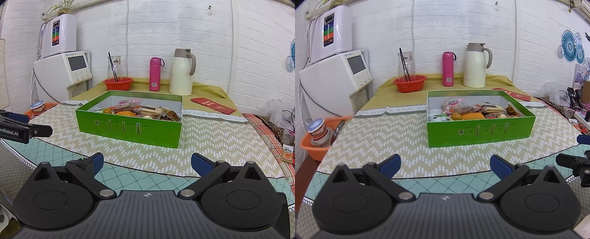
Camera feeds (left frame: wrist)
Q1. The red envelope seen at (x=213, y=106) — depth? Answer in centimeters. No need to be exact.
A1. 58 centimeters

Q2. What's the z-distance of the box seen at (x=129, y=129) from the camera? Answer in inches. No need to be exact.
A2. 12 inches

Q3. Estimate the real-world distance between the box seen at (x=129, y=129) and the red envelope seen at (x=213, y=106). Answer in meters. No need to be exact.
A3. 0.44 meters

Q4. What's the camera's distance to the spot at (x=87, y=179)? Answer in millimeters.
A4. 64 millimeters

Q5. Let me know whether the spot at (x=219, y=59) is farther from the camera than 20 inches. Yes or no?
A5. yes

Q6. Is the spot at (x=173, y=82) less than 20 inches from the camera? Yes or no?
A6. no

